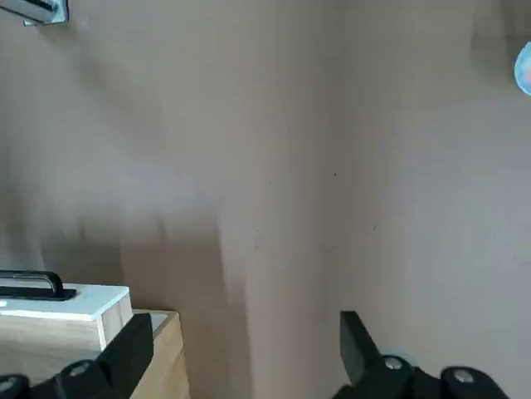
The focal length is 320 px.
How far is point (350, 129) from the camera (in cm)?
47.5
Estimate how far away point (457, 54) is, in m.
0.428
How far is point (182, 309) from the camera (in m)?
0.601
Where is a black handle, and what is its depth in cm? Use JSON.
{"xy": [56, 293], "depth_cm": 44.8}
